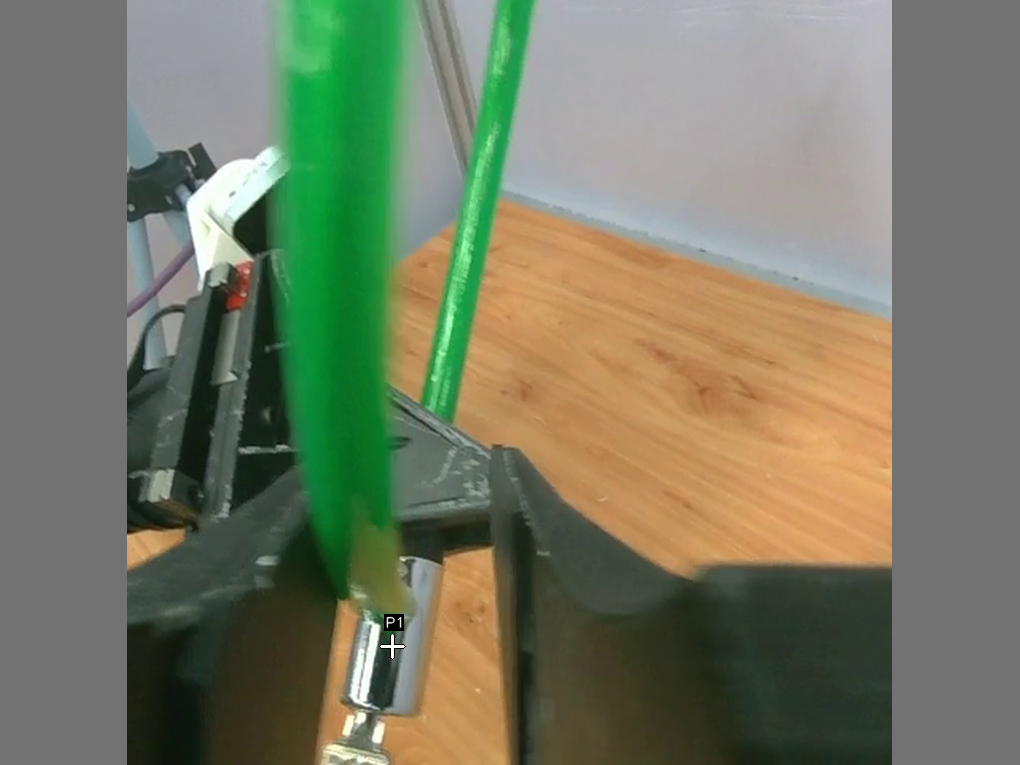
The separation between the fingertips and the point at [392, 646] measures 58 mm.
